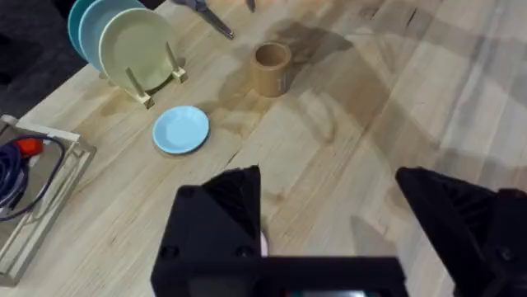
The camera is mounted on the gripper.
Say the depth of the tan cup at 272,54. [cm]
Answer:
That's 43.7 cm.
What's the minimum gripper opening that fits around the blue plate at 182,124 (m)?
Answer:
About 0.078 m.
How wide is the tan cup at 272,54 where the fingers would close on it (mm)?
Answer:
That'd be about 53 mm.
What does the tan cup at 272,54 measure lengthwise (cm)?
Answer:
I'd put the tan cup at 272,54 at 7.7 cm.
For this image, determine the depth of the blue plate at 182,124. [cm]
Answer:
It's about 43.5 cm away.
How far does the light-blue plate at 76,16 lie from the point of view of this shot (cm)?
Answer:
Around 40.7 cm.
